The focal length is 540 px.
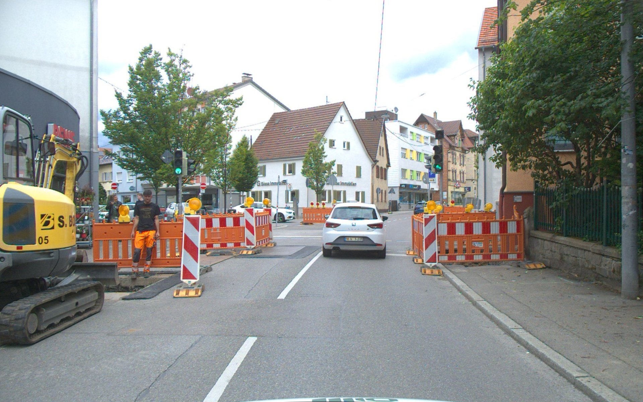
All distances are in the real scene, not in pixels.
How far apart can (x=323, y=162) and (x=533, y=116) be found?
42556 mm

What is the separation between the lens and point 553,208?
1179cm

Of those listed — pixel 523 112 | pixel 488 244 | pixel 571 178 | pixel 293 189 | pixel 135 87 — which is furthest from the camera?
pixel 293 189

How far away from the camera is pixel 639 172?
813 centimetres

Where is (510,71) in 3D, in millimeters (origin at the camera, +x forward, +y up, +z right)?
(10632, 2366, 3619)

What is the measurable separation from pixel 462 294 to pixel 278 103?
2144 inches

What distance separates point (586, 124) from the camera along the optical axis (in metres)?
9.66

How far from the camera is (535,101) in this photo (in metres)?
9.81

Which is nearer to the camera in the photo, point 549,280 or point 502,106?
point 549,280

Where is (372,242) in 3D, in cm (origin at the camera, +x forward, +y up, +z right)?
(1380, -109, 118)

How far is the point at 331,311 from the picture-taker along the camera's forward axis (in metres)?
7.50

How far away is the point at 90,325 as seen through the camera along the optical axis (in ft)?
22.4

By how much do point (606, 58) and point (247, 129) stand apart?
51.3m

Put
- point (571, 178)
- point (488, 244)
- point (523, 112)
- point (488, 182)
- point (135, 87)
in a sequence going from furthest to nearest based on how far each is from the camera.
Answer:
point (488, 182)
point (135, 87)
point (488, 244)
point (571, 178)
point (523, 112)

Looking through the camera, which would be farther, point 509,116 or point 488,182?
point 488,182

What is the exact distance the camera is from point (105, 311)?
7695mm

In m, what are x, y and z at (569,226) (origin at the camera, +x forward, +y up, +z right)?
(11.03, -0.56, 4.96)

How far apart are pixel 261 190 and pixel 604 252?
1868 inches

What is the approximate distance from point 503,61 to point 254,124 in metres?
49.4

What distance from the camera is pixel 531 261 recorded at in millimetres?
12288

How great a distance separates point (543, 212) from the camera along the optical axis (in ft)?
40.4

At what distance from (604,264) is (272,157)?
4607cm
